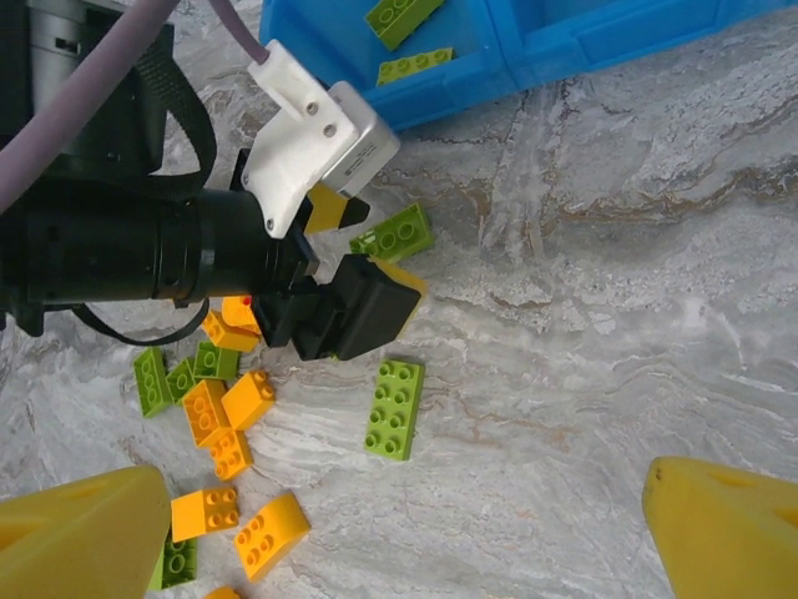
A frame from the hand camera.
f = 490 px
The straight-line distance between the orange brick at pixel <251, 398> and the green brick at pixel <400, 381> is 13.5 cm.
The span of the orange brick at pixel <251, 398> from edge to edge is 4.5 cm.
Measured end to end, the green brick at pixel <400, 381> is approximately 6.3 cm.
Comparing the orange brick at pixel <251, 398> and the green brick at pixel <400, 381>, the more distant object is the orange brick.
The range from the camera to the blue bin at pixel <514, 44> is 28.3 cm.
